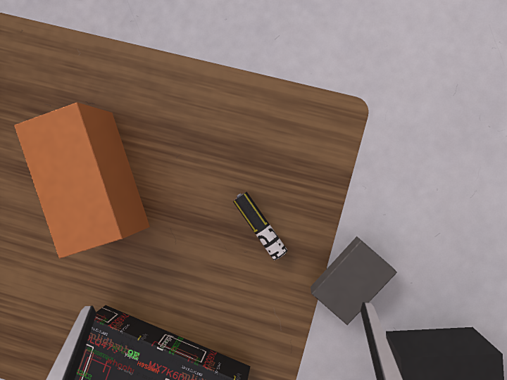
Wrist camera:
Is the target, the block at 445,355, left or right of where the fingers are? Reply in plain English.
Hmm, right.

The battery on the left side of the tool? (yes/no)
No

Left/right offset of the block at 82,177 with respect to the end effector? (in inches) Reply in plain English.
Best guess: 3.3 inches left.

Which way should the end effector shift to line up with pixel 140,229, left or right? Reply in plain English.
Pixel 140,229? left.

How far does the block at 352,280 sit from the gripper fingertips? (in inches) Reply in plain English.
4.8 inches.

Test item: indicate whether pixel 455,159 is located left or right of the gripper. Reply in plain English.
Going by the photo, right.

